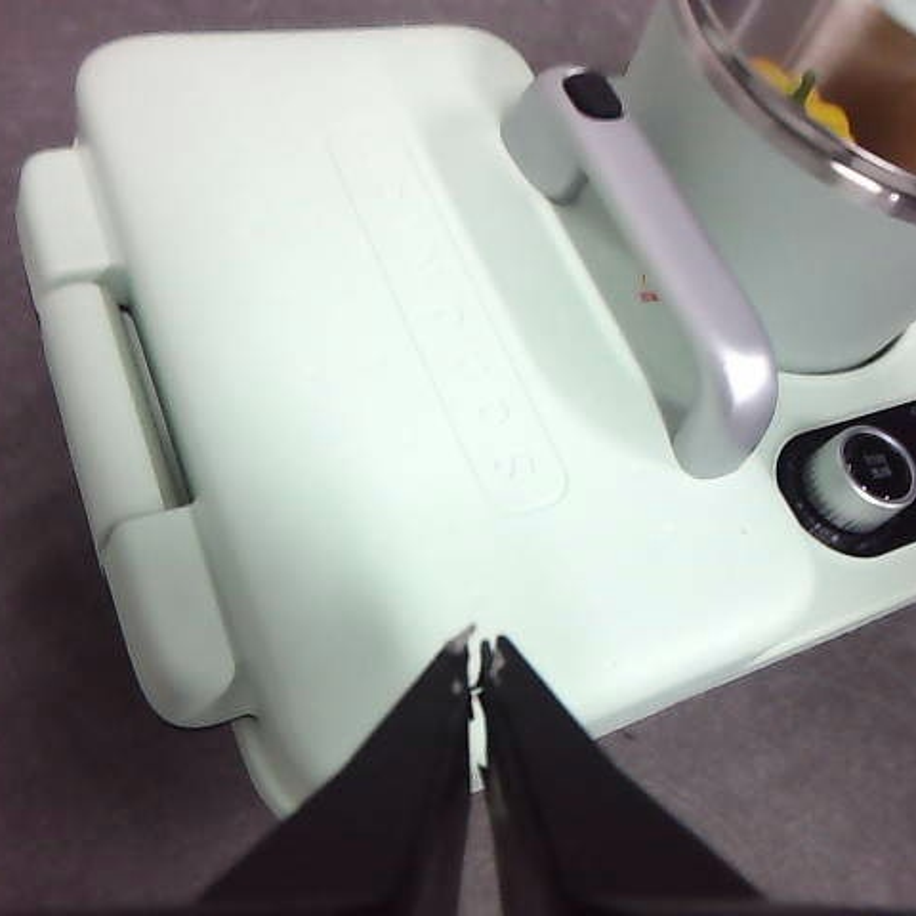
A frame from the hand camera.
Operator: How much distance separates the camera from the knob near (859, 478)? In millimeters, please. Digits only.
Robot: 297
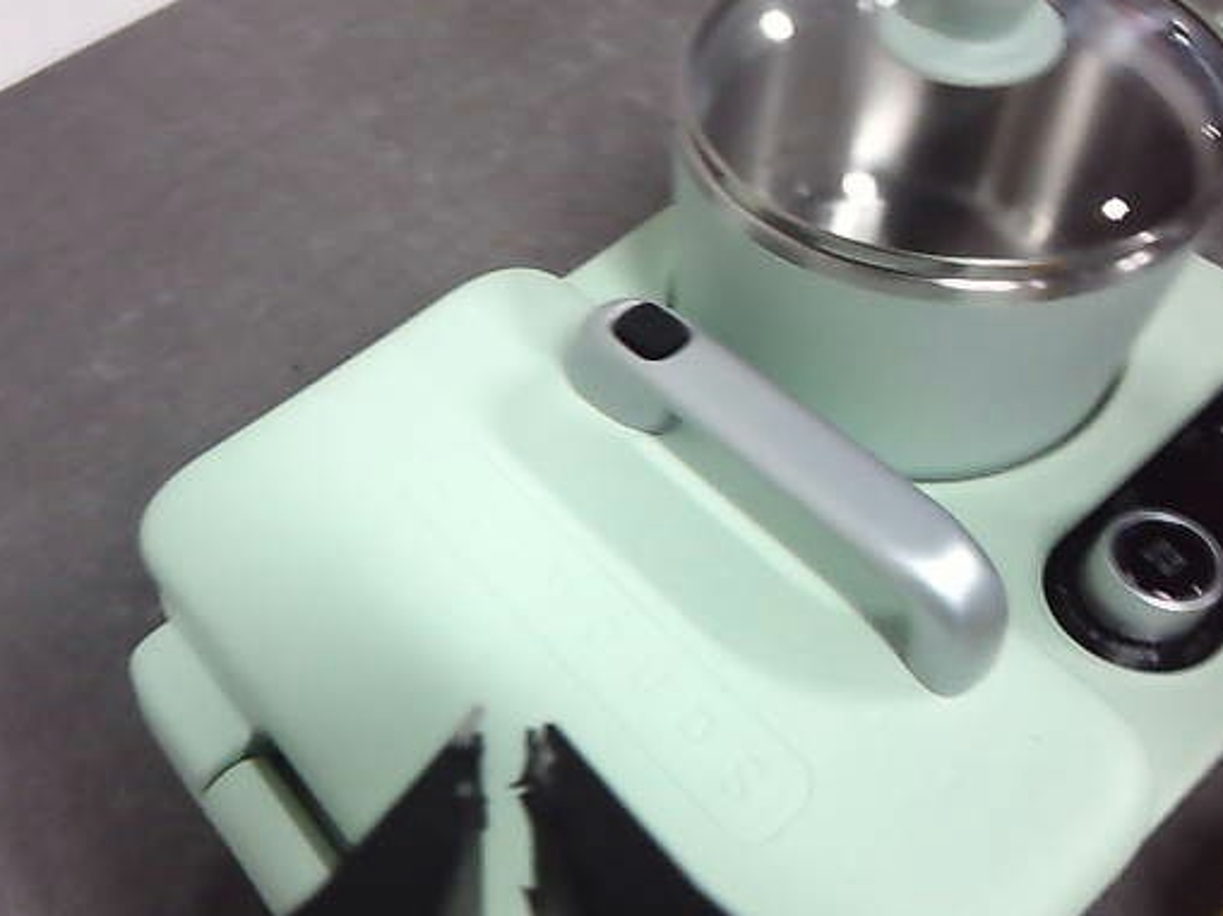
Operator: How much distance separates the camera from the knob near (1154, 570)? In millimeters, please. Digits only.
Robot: 303
